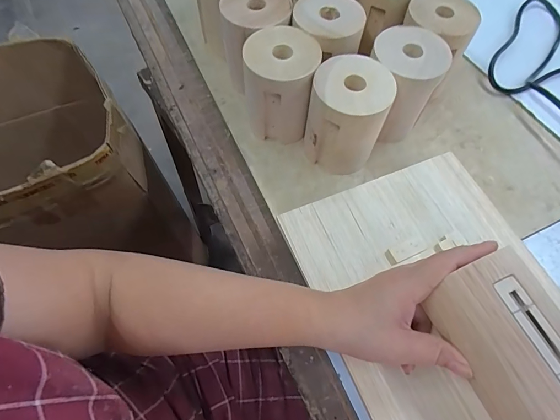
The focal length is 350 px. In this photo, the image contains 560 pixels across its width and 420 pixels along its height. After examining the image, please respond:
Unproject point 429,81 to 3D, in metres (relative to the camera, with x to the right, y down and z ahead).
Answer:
(0.149, -0.128, 0.352)

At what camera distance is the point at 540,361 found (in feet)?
0.71

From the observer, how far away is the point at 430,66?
1.155ft

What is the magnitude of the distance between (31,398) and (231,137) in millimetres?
327

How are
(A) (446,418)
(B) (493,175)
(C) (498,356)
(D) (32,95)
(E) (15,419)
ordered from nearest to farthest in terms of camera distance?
(E) (15,419) → (C) (498,356) → (A) (446,418) → (B) (493,175) → (D) (32,95)

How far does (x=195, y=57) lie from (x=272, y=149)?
0.20 metres

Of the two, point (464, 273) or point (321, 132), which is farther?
point (321, 132)

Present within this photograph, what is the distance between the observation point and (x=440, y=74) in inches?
13.76

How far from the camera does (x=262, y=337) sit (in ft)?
0.90

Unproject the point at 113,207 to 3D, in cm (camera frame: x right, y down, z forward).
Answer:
(-25.3, -0.4, 53.9)

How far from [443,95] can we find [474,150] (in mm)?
91

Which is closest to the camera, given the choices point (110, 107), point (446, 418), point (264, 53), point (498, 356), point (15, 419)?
point (15, 419)

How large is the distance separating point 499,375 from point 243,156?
1.029 feet

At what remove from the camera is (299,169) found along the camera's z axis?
403 millimetres

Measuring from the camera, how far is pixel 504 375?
22.7cm

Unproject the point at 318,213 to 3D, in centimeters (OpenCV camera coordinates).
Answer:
(3.9, 0.3, 35.7)

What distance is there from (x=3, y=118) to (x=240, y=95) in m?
0.46

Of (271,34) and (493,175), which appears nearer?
(271,34)

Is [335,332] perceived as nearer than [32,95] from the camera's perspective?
Yes

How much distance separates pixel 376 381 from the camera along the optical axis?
286mm

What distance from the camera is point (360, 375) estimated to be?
0.29 metres

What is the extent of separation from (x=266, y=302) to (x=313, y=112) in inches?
7.58

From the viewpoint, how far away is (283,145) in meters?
0.42
